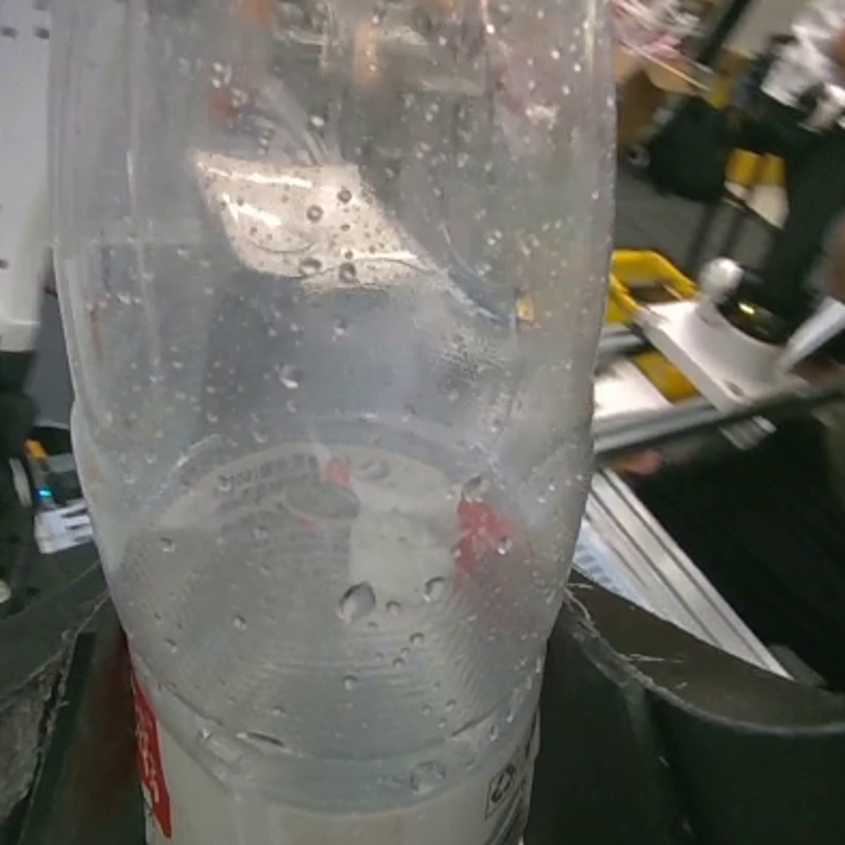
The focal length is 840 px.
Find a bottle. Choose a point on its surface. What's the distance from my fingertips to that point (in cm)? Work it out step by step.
Where the fingertips would meet: pixel (338, 537), depth ≈ 14.9 cm
Bottle: pixel (333, 129), depth ≈ 7.1 cm
Ahead = object depth − fingertip depth = 7.1 − 14.9 = -7.8 cm
Right of the fingertips ≈ 0.1 cm
Down from the fingertips ≈ -4.4 cm
Straight-line distance = √(ahead² + right² + down²) = √((-7.8)² + 0.1² + (-4.4)²) = 9.0 cm
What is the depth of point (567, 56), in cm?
7.4
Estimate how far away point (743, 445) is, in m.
0.974
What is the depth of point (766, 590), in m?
0.913
